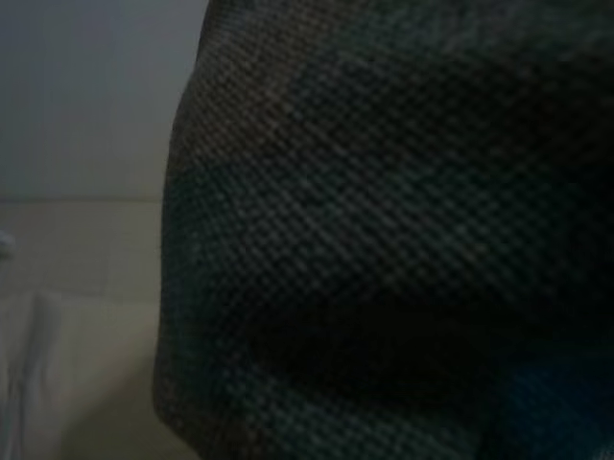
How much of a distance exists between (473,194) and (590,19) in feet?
0.094

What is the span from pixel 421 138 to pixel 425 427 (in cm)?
4.6

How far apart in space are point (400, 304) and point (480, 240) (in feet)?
0.048

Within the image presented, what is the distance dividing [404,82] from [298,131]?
19mm

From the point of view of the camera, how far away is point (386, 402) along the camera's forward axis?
2.47 inches

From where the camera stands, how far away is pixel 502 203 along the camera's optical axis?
0.056 metres

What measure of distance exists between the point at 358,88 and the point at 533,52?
0.026m

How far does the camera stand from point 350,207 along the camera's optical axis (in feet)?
0.205

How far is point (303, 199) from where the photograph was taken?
0.065 m

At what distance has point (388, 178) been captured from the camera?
6.2cm

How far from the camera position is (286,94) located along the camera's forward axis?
6.9 centimetres

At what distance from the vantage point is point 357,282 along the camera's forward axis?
0.196ft

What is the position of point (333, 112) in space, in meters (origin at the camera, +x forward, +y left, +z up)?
(0.066, -0.004, 0.019)

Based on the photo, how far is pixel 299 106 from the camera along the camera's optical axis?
0.222ft

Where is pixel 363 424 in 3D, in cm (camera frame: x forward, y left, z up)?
(6.3, -0.9, -3.2)

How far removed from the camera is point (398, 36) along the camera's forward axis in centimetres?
6.5

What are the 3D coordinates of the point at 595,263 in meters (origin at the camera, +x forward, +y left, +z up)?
(0.052, -0.038, -0.005)

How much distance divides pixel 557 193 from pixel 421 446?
0.043 m
